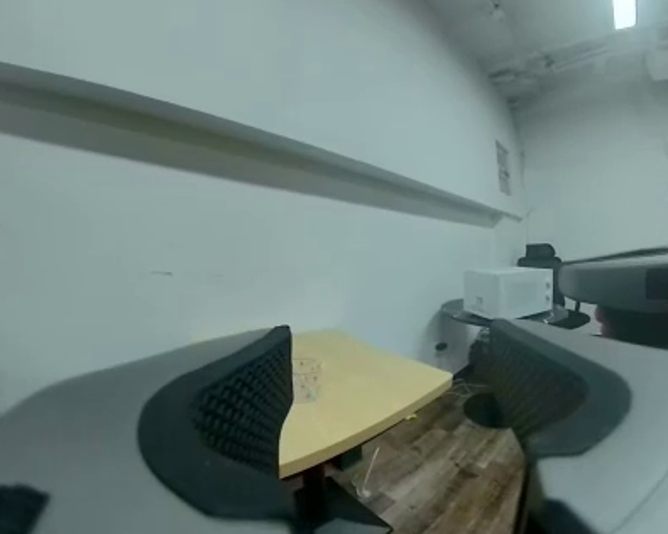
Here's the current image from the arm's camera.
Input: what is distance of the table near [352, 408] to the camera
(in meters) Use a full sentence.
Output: From where the picture was taken, the table near [352, 408] is about 0.583 m away.
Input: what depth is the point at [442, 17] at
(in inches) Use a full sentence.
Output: From the lens, the point at [442, 17] is about 51.4 in away.
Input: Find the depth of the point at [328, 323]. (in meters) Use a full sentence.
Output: The camera is separated from the point at [328, 323] by 1.192 m.
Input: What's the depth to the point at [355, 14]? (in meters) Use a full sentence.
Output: From where the picture was taken, the point at [355, 14] is about 0.887 m away.
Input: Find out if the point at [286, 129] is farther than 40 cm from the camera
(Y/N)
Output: Y
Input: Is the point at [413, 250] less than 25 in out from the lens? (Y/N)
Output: N
